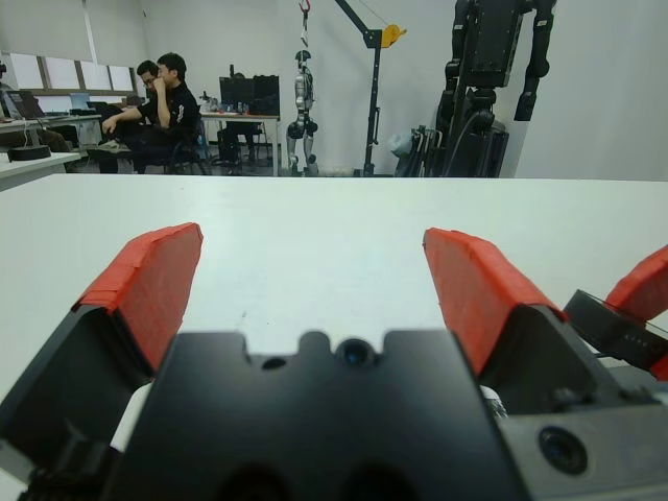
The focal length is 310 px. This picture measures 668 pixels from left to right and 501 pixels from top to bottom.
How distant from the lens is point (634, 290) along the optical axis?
155mm

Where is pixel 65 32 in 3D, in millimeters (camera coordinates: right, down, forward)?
(-2897, -2674, 3538)

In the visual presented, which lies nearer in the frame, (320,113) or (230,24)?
(320,113)

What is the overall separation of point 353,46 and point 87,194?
2.505 metres

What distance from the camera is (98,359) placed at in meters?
0.072

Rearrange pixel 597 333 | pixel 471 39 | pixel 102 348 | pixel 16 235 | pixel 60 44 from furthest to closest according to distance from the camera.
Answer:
pixel 60 44, pixel 471 39, pixel 16 235, pixel 597 333, pixel 102 348

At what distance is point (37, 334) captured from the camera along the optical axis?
208 mm

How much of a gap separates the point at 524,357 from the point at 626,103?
2972mm

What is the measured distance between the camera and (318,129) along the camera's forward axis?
2674 mm

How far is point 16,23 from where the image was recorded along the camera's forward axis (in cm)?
315.5

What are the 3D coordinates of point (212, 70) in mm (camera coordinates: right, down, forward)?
(-1354, -2558, 4173)

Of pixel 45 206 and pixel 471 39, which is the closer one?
pixel 45 206

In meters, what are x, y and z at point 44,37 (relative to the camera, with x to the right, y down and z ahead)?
(-3.037, -2.540, 3.398)

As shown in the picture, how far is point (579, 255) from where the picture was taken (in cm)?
33.5

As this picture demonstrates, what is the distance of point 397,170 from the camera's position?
2707 millimetres

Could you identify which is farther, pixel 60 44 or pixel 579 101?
pixel 60 44

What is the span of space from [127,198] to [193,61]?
4.676 meters

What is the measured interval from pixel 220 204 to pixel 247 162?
3.920 metres

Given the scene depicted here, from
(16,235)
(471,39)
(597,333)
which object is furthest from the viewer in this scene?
(471,39)

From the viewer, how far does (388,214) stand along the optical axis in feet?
1.491

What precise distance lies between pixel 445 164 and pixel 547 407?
7.386 ft

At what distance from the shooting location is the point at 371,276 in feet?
0.952

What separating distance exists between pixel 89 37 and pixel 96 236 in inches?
196.73
